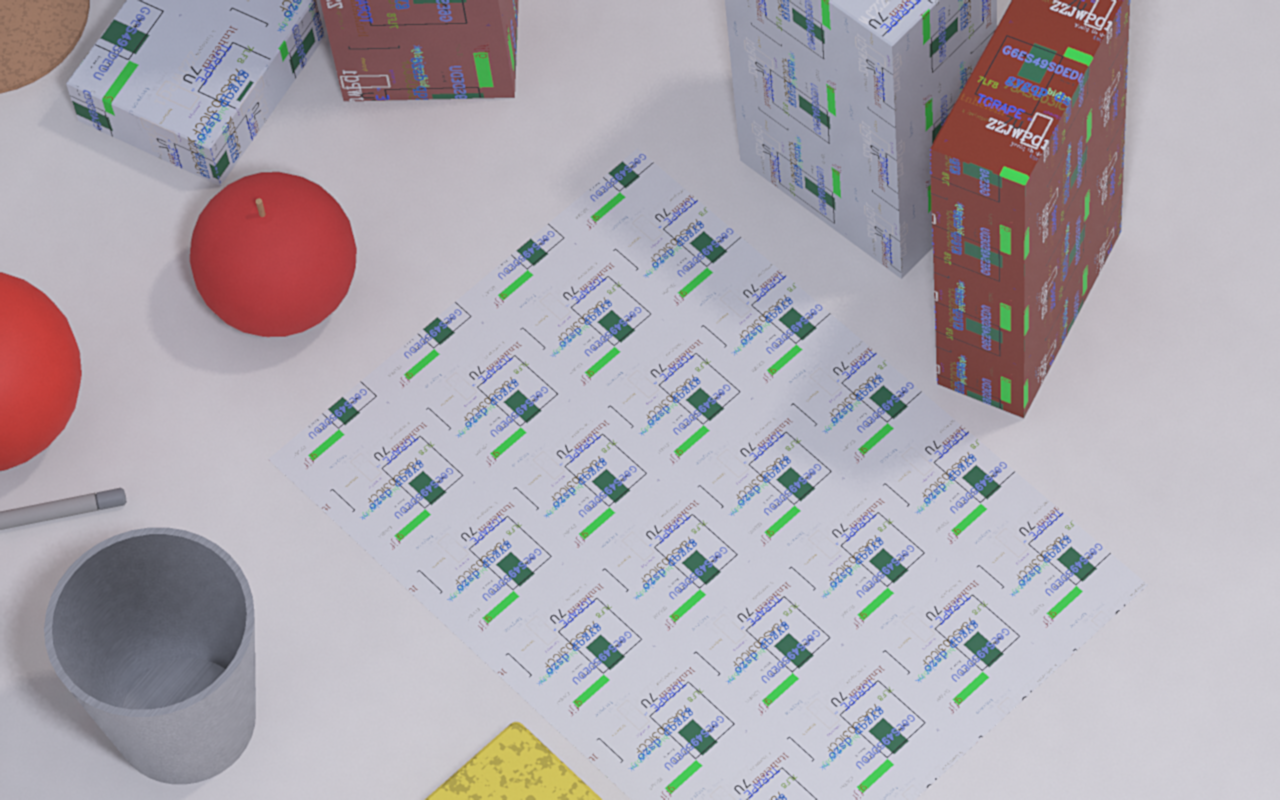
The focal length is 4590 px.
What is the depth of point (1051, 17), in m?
1.75
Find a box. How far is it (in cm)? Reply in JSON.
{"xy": [1027, 194], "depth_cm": 172.6}
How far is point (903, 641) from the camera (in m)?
1.83
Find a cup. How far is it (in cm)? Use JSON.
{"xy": [159, 650], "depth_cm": 183.6}
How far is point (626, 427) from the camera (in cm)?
188.5
